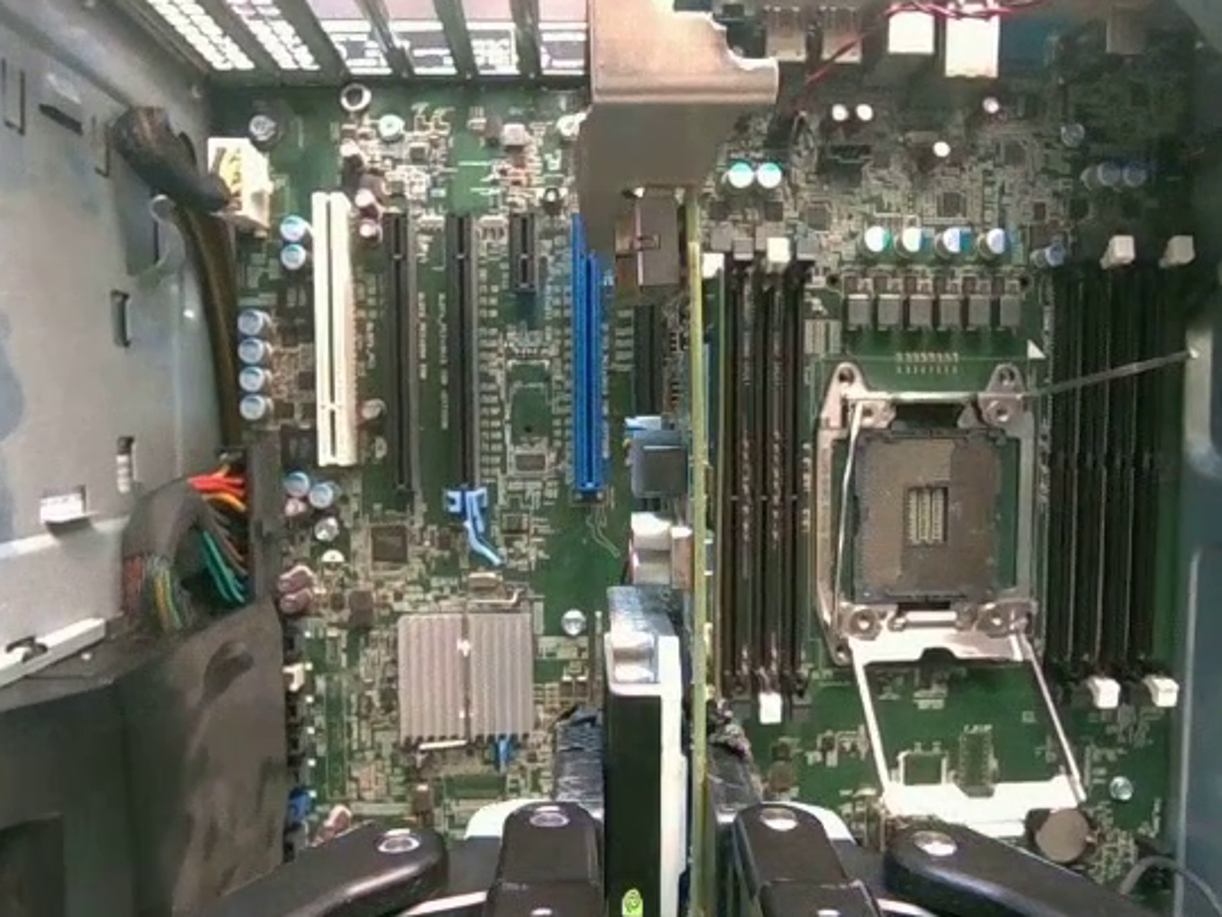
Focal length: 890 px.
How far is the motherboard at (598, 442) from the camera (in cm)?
30.5
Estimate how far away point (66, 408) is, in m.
0.209
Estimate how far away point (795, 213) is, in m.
0.298
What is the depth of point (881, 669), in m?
0.310
